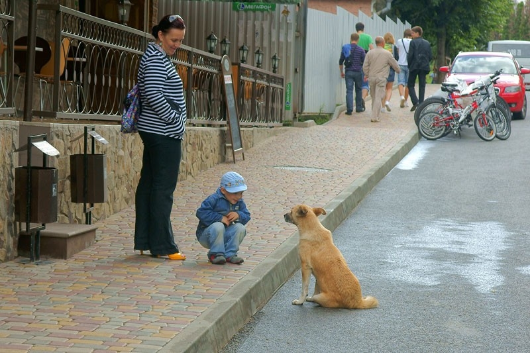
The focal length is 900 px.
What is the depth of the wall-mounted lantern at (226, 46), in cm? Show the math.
Edge pixels: (224, 36), (226, 55)
True size ≈ 35.1 cm
Size in pixels = √((226 − 224)² + (55 − 36)²) = 19 px
Depth = focal length × true size ÷ size in pixels = 900 × 35.1 ÷ 19 = 1662.6 cm
